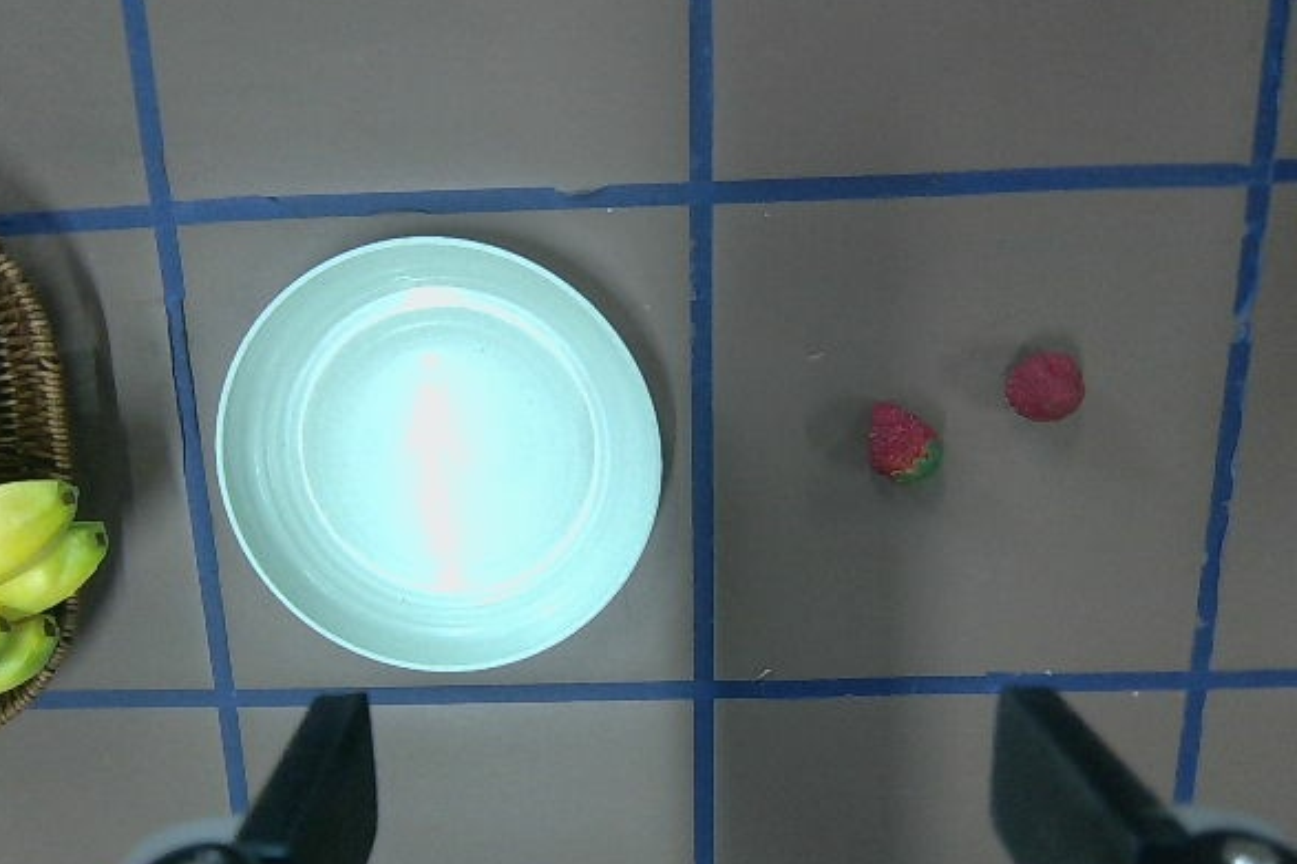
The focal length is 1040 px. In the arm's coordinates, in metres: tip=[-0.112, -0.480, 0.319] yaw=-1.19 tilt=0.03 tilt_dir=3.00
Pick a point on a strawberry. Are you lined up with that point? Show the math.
Strawberry: pixel (907, 451)
Spot straight below the gripper: (658, 386)
Gap right in the picture ≈ 0.106 m
Gap up in the picture ≈ -0.025 m
Picture right, in the arm's axes = (cos(yaw), sin(yaw)) = (cos(-1.19), sin(-1.19)) = (0.372, -0.928)
Picture up, in the arm's axes = (-sin(yaw), cos(yaw)) = (0.928, 0.372)
Move = gap right × picture right + gap up × picture up = 0.106 × (0.372, -0.928) + (-0.025) × (0.928, 0.372) = (0.016, -0.108) m
Goal = tip + move = (-0.112, -0.480) + (0.016, -0.108) = (-0.096, -0.588) m
Length of the move = √(0.016² + (-0.108)²) = 0.109 m
Lined up (within 0.02 m)? 0.109 ≥ 0.02, so no
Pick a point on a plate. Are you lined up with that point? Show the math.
Plate: pixel (440, 465)
Spot straight below the gripper: (658, 386)
Gap right in the picture ≈ -0.100 m
Gap up in the picture ≈ -0.034 m
Picture right, in the arm's axes = (cos(yaw), sin(yaw)) = (cos(-1.19), sin(-1.19)) = (0.372, -0.928)
Picture up, in the arm's axes = (-sin(yaw), cos(yaw)) = (0.928, 0.372)
Move = gap right × picture right + gap up × picture up = -0.100 × (0.372, -0.928) + (-0.034) × (0.928, 0.372) = (-0.069, 0.080) m
Goal = tip + move = (-0.112, -0.480) + (-0.069, 0.080) = (-0.181, -0.400) m
Length of the move = √((-0.069)² + 0.080²) = 0.106 m
Lined up (within 0.02 m)? 0.106 ≥ 0.02, so no
